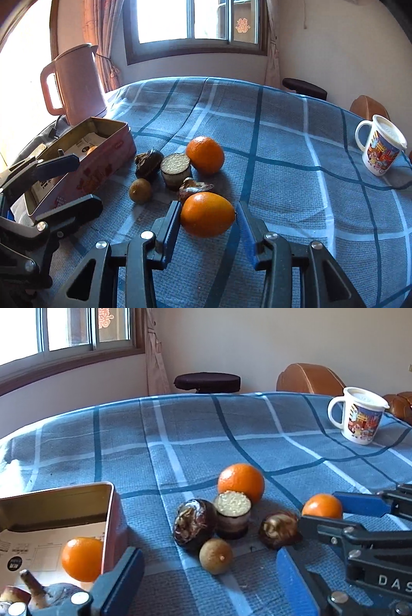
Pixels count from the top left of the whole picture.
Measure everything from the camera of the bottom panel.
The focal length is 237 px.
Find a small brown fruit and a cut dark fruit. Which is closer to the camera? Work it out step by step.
Small brown fruit: pixel (215, 556), depth ≈ 16.7 cm
Cut dark fruit: pixel (233, 515), depth ≈ 19.4 cm
Compare the depths: 16.7 < 19.4
Answer: small brown fruit
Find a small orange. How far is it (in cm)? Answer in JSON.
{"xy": [321, 506], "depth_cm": 16.6}
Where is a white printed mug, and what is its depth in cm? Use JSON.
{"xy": [359, 417], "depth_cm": 37.1}
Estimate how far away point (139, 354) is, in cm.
191.6
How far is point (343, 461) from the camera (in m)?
0.337
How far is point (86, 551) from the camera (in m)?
0.150
